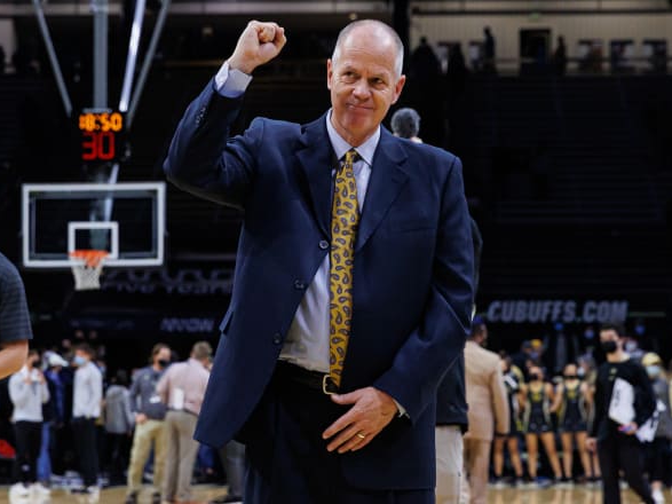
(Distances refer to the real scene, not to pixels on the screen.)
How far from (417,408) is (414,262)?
1.23ft

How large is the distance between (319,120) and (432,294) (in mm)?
585

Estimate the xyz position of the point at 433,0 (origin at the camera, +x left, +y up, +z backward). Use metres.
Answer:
(-2.84, 7.33, -36.69)

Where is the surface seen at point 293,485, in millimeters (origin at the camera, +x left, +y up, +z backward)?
(108, -592, -3198)

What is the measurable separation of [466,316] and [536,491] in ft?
46.0

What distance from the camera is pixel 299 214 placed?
3.26 metres

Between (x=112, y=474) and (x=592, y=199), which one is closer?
(x=112, y=474)

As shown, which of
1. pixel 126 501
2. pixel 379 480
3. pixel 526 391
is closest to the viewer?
pixel 379 480

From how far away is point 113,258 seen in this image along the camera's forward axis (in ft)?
49.8

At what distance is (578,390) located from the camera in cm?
1794

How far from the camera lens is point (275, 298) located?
319 cm

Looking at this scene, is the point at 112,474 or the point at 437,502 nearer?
the point at 437,502

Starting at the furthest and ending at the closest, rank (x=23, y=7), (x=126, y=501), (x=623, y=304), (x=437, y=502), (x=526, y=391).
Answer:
(x=23, y=7), (x=623, y=304), (x=526, y=391), (x=126, y=501), (x=437, y=502)

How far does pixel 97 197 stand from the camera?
15.2m

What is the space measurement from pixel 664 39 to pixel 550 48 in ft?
10.7

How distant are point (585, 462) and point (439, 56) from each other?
19.1m

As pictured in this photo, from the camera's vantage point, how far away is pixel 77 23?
35571 millimetres

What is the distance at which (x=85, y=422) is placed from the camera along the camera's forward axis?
16.2 meters

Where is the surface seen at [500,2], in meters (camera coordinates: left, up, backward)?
(-4.87, 7.35, -37.11)

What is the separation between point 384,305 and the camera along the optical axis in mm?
3227

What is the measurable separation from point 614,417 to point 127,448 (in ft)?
32.6

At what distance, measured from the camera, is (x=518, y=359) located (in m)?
19.2
